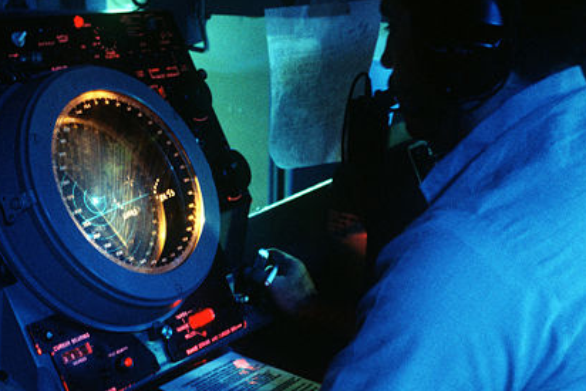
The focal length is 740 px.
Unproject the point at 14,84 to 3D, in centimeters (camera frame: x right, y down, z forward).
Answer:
(-43, -17, 112)

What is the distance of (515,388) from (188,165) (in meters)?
0.72

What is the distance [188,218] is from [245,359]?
0.86 feet

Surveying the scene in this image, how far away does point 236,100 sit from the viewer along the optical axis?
74.4 inches

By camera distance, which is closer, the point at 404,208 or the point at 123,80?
the point at 123,80

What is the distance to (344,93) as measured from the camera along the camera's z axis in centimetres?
168

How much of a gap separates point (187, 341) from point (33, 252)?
1.03ft

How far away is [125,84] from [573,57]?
68 centimetres

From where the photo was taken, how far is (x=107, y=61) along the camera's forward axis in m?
1.27

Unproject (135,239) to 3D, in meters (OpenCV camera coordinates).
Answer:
(-0.26, 0.07, 1.21)

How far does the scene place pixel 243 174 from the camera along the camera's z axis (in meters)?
1.43

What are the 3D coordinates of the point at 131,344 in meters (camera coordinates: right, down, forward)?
(-0.25, 0.23, 1.14)

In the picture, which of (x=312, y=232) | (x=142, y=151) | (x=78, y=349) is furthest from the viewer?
(x=312, y=232)

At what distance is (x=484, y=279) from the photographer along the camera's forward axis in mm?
724

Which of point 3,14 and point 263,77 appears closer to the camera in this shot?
point 3,14

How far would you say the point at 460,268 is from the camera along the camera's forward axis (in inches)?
28.7

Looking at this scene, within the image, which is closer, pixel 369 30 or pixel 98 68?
pixel 98 68

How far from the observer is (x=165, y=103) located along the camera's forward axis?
4.23ft

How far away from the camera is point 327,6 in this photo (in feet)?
5.03

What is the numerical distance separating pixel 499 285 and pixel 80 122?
2.38ft

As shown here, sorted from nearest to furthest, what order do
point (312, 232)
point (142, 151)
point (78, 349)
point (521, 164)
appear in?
1. point (521, 164)
2. point (78, 349)
3. point (142, 151)
4. point (312, 232)

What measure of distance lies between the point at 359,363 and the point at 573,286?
0.76ft

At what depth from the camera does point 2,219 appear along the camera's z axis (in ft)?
3.36
